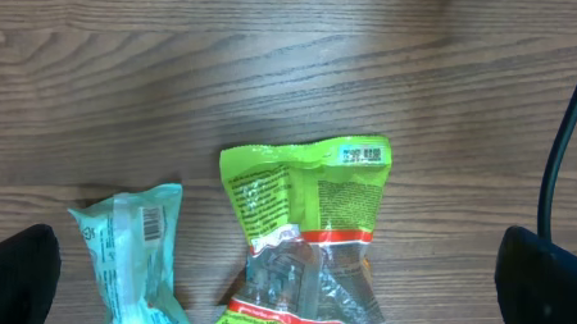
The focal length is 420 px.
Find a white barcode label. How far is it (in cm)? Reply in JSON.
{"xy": [357, 154], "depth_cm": 34.3}
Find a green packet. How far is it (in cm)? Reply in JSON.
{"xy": [305, 188], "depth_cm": 32.0}
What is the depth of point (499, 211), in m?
0.37
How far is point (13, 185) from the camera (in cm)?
33.0
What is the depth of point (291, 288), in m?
0.31
